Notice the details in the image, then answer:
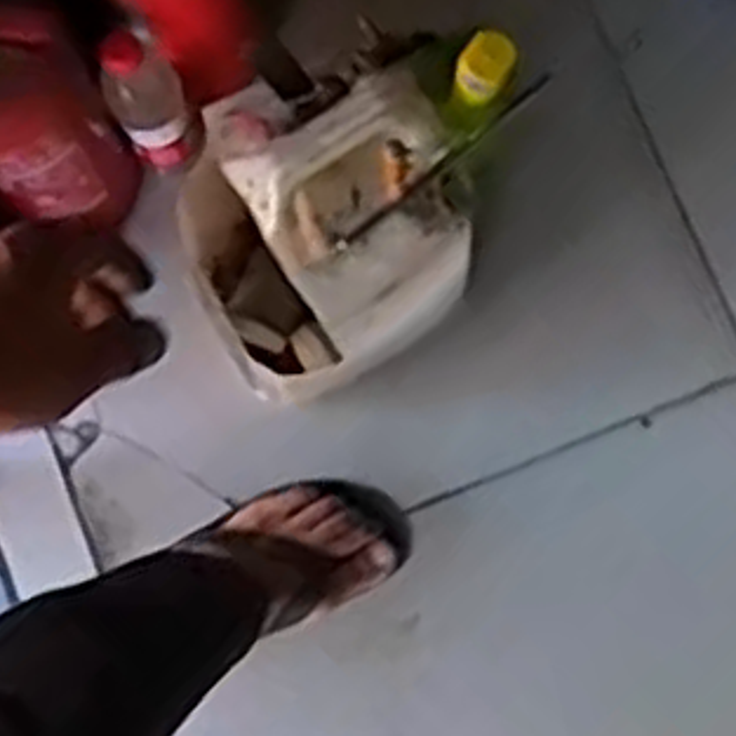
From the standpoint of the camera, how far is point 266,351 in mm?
1227

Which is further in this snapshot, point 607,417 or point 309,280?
point 607,417

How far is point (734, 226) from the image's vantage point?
1.292 meters

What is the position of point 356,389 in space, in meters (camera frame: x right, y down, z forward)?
(-0.010, 0.019, 1.288)

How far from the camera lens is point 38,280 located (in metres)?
0.590

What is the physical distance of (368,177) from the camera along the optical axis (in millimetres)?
1003

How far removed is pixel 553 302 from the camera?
1285 millimetres

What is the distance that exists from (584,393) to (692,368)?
0.097m

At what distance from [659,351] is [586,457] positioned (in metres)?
0.113

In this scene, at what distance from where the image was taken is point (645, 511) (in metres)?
1.275

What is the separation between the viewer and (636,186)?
1311 mm

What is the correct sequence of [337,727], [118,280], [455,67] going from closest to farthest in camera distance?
1. [118,280]
2. [455,67]
3. [337,727]

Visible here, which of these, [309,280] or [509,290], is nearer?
[309,280]

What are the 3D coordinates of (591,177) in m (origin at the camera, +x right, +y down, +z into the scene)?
(0.203, -0.173, 1.310)

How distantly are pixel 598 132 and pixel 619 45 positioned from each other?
82 millimetres

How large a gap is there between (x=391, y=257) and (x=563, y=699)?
1.561 feet

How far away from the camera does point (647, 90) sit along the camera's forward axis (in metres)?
1.331

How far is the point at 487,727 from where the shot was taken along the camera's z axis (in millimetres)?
1262

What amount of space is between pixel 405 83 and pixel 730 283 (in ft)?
1.418

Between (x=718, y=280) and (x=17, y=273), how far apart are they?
82.8 cm

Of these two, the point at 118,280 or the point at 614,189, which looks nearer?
the point at 118,280

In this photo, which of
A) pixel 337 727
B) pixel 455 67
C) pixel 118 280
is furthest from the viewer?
pixel 337 727

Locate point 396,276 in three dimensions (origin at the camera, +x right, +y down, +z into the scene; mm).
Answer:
(20, -65, 1029)
